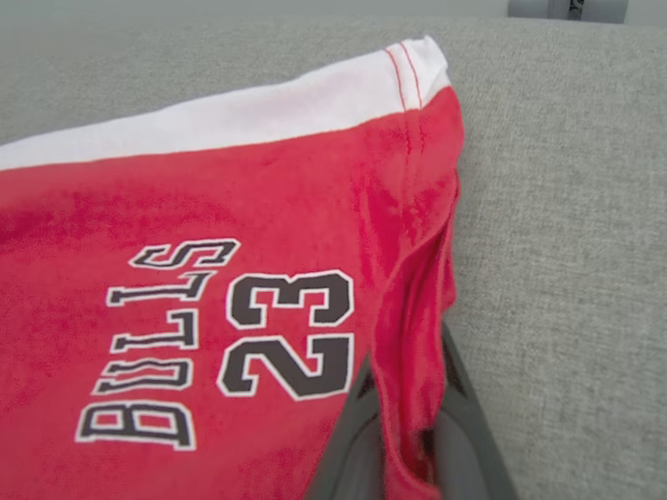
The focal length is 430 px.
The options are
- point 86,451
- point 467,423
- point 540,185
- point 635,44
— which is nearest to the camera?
point 467,423

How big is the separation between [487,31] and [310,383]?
0.177 meters

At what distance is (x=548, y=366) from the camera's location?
95 millimetres

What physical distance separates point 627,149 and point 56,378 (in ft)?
0.571

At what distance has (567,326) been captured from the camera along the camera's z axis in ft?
0.325

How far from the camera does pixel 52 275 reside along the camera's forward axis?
134 millimetres

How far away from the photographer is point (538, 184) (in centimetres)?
12.8

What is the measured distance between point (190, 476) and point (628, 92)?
179 mm

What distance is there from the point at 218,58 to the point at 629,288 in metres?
0.214

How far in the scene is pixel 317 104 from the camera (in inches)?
6.17

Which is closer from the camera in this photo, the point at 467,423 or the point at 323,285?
the point at 467,423

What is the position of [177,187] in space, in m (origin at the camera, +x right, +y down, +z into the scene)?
(-0.047, -0.019, 0.144)

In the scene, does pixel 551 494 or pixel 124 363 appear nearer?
pixel 551 494

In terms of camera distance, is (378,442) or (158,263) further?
(158,263)

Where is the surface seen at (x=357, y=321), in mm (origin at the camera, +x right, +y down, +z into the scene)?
(6, 18, 106)

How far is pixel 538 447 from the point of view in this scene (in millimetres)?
85

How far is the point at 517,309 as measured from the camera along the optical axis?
0.105 m

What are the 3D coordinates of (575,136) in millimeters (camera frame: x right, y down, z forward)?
(80, -38, 136)

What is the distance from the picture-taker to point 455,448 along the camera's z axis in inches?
2.50

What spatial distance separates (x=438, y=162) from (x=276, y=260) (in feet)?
0.176

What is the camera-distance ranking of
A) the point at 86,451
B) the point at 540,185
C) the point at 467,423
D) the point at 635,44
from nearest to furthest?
the point at 467,423
the point at 86,451
the point at 540,185
the point at 635,44

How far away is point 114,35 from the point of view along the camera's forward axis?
29.3 centimetres

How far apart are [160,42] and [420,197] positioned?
0.213m
